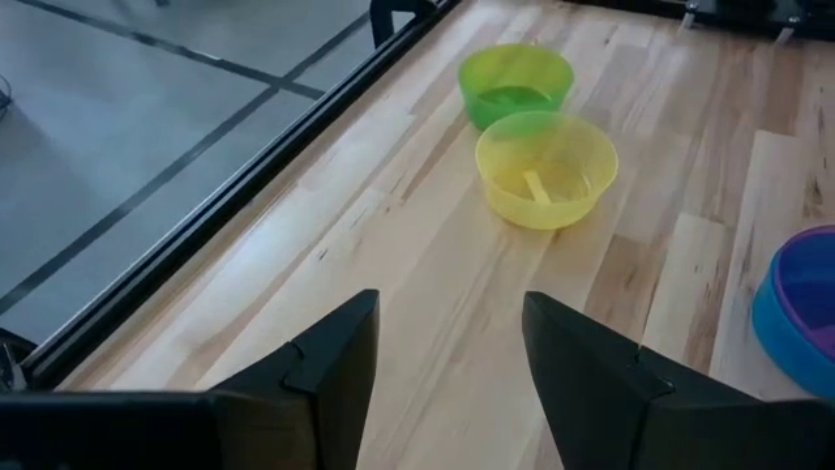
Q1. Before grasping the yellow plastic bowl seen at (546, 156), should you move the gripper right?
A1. Yes.

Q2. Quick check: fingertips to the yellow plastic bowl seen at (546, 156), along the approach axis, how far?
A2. Around 31.9 centimeters forward.

